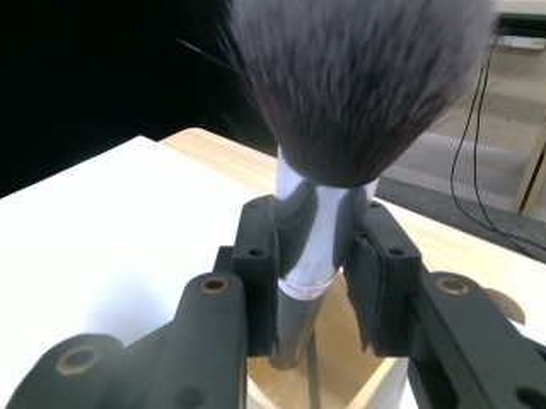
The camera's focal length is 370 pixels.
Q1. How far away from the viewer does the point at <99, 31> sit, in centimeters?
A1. 89.3 cm

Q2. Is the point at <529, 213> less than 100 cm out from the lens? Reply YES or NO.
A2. NO

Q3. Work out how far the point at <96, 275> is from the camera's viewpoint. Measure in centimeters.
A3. 36.7 cm

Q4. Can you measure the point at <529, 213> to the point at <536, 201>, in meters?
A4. 0.057 m

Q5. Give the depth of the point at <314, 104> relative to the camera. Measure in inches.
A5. 2.4 in

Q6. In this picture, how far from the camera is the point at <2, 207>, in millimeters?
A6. 483 mm

